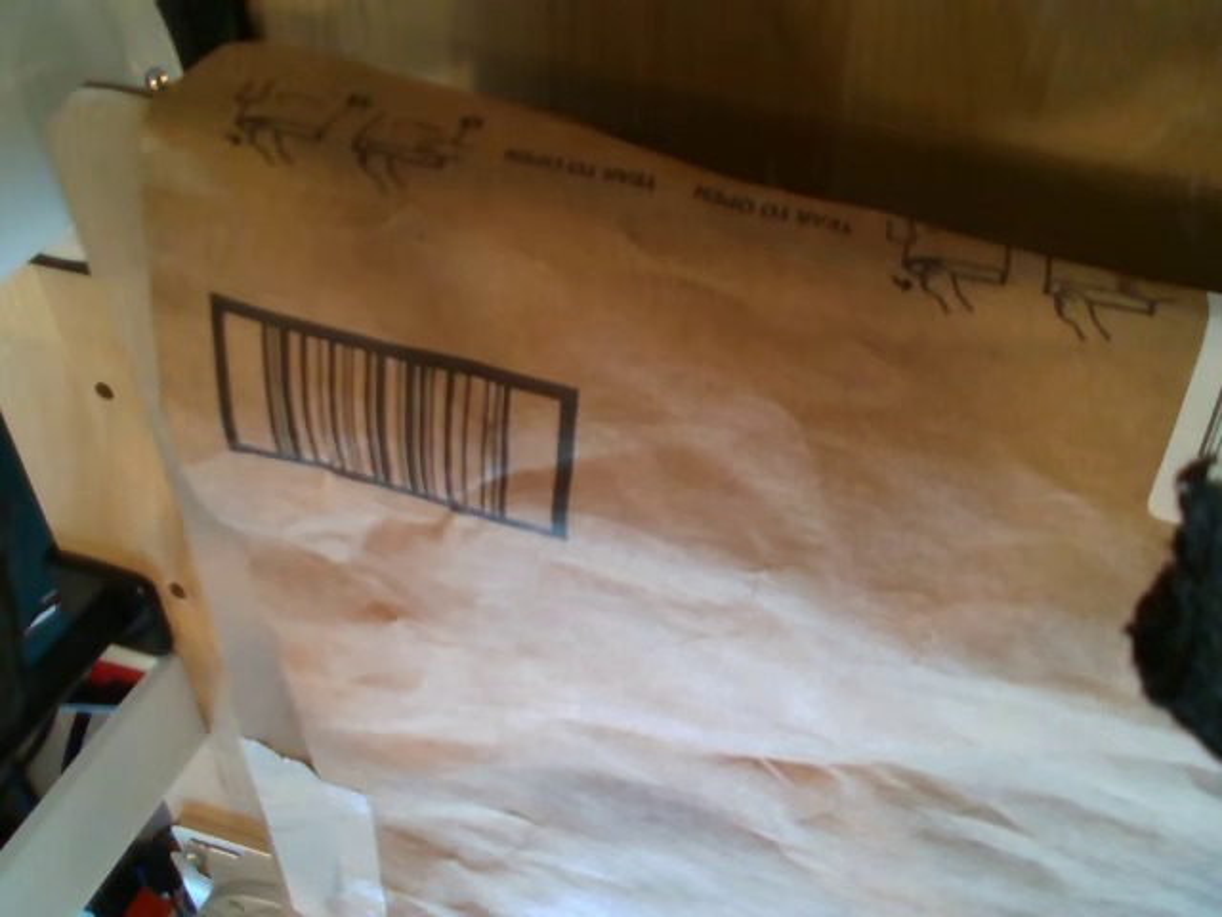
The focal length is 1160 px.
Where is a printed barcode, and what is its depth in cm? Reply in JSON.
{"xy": [426, 425], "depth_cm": 21.8}
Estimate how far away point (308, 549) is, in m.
0.270
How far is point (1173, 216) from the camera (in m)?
0.253
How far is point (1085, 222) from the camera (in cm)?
26.0
